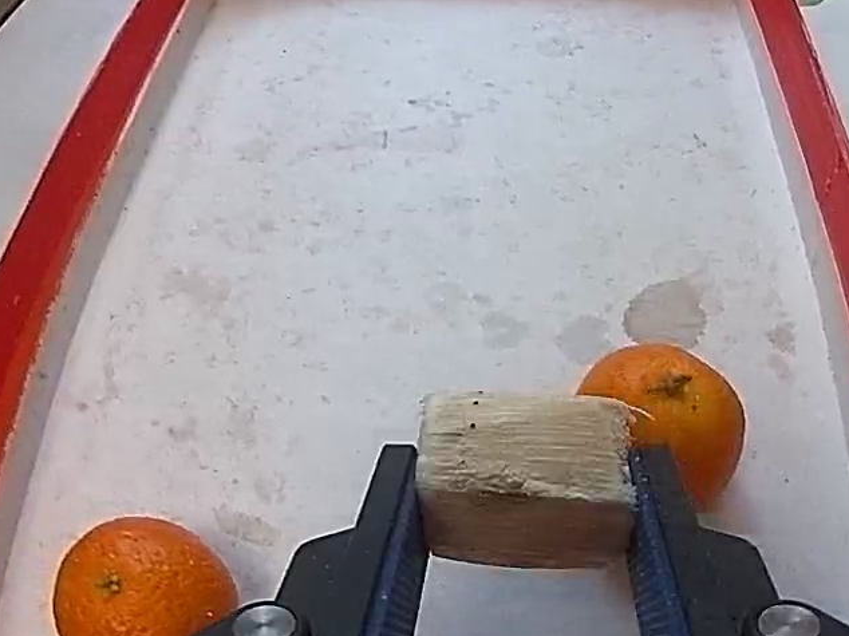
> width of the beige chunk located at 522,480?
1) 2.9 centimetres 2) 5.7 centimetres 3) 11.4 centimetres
1
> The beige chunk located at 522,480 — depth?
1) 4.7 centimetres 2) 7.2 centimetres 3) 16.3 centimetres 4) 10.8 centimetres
4
